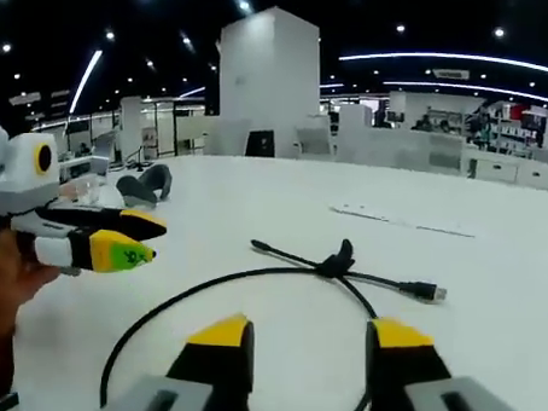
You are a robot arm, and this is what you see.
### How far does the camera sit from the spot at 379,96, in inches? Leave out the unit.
189.3

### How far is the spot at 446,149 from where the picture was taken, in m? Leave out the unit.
1.694

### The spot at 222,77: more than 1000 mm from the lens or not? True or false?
true

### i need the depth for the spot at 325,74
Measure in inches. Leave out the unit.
206.2

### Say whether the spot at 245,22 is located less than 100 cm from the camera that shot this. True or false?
false

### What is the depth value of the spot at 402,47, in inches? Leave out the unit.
144.9

